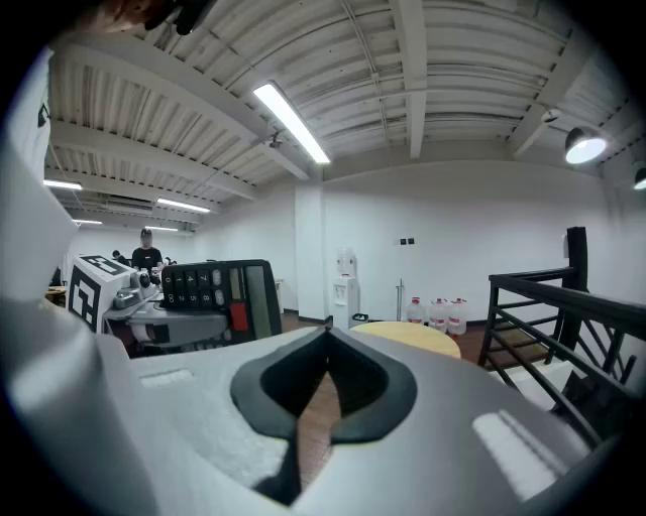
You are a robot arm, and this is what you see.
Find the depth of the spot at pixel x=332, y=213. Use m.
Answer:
Maybe 2.467 meters.
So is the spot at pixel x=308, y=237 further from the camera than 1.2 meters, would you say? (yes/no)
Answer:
Yes.
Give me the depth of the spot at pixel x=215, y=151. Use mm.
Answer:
Roughly 1803 millimeters from the viewpoint.
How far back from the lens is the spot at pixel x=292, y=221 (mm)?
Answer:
It's roughly 2839 millimeters from the lens.
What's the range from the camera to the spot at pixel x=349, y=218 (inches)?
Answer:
The camera is 92.9 inches from the spot at pixel x=349, y=218.
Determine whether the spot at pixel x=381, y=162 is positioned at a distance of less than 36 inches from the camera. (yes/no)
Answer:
No.
